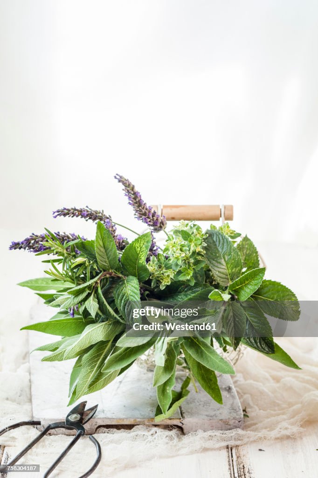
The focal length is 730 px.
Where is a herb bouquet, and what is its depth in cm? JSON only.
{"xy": [153, 279], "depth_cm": 78.1}
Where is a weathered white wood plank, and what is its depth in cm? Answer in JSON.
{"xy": [123, 396], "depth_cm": 87.1}
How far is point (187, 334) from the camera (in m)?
0.76
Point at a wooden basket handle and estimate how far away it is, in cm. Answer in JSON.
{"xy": [195, 213], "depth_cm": 96.5}
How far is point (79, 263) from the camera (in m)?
0.76
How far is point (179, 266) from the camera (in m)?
0.75
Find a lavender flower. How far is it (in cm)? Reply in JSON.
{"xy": [39, 240], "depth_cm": 75.4}
